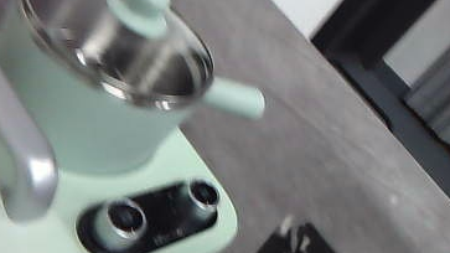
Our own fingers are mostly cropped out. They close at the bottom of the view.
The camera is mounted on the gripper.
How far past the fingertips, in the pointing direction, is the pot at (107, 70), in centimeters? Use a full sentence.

Measured along the approach axis, the fingertips are short of the pot at (107, 70) by 27.3 cm.

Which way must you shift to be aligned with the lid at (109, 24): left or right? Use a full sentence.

Compared with the jaws, the lid at (109, 24) is off to the left.

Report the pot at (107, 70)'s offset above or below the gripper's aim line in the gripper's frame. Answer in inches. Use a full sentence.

For the arm to point straight at the pot at (107, 70), its up/down shift in the end effector's frame is 1.6 in down.

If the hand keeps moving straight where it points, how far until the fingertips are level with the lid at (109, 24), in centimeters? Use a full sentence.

To be level with the lid at (109, 24), the gripper must still advance 30.3 cm.

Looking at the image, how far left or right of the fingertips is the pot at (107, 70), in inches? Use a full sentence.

The lateral offset of the pot at (107, 70) from the gripper fingertips is 5.2 in left.

